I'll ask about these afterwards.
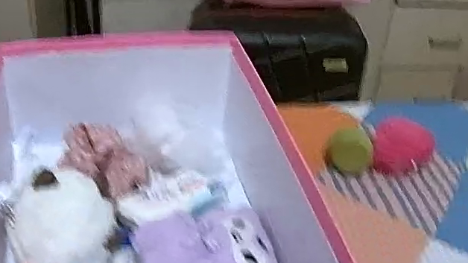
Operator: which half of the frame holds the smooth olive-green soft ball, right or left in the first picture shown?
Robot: Right
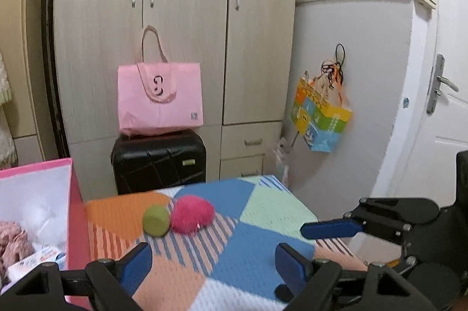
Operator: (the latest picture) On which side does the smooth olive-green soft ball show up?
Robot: Left
